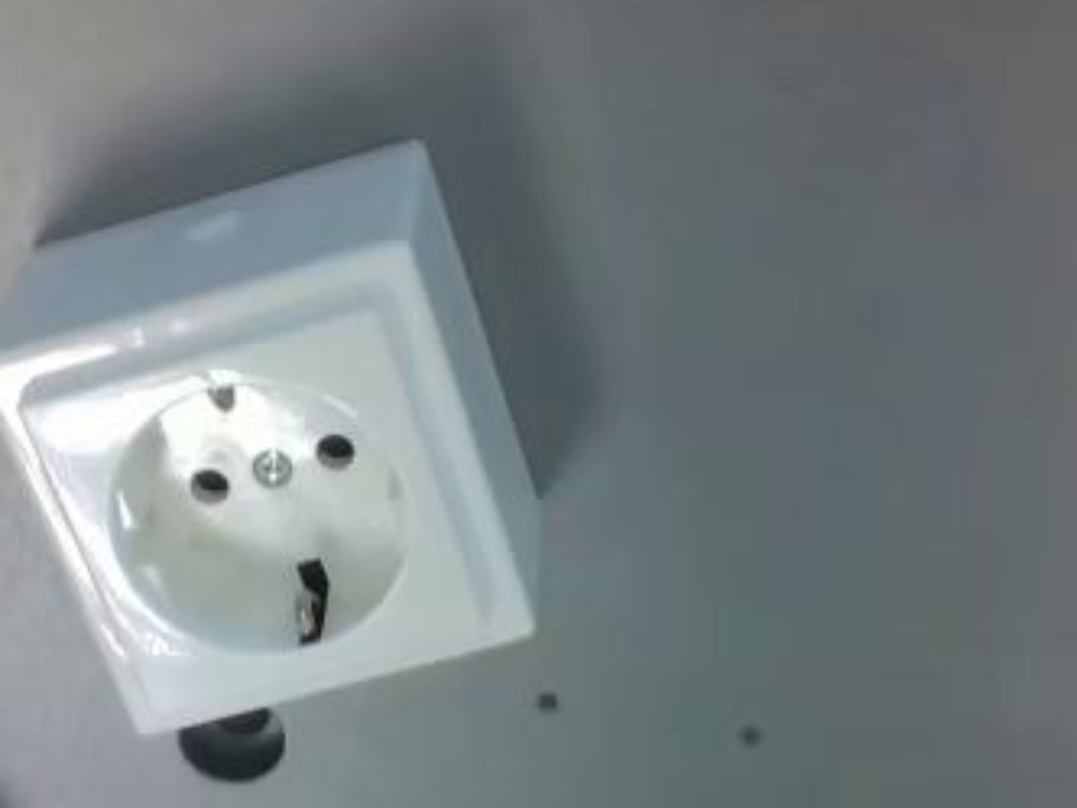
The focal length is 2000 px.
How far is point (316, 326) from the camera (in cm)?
25.5
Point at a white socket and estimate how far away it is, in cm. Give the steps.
Pixel: (248, 400)
Opposite edges: (192, 208), (327, 686)
Span in the image = √((327 - 192)² + (686 - 208)²) = 497 px
Physical span ≈ 7.1 cm
Depth = focal length · physical span / span in the image = 2000 · 7.1 / 497 = 28.6 cm
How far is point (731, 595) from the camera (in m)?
0.327
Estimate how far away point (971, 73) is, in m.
0.288
